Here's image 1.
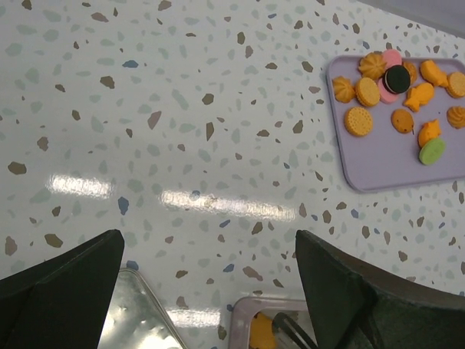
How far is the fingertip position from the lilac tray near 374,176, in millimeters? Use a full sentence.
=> The lilac tray near 374,176 sits 404 millimeters from the gripper's fingertips.
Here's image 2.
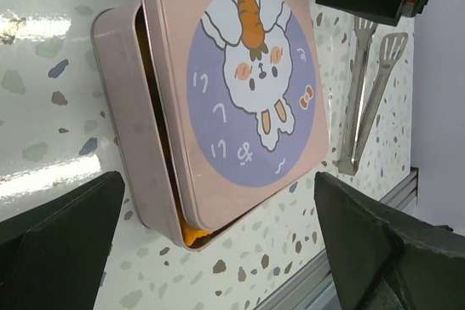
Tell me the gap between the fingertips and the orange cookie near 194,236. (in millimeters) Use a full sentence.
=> From the fingertips, the distance to the orange cookie near 194,236 comes to 111 millimeters.
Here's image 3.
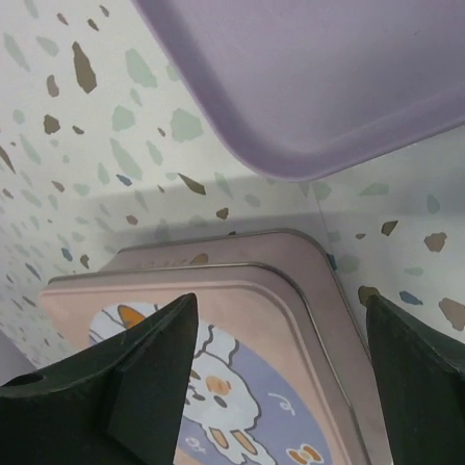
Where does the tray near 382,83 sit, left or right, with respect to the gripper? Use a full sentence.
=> Relative to the gripper, the tray near 382,83 is on the right.
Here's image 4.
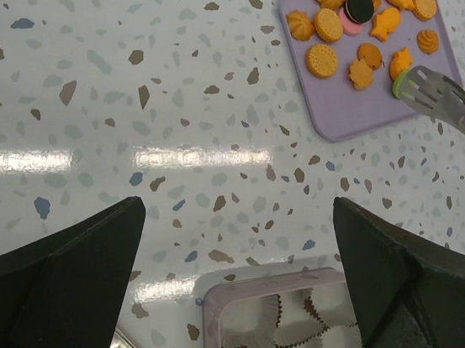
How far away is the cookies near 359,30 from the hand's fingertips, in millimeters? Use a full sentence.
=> Measured at the fingertips, my distance to the cookies near 359,30 is 419 millimeters.
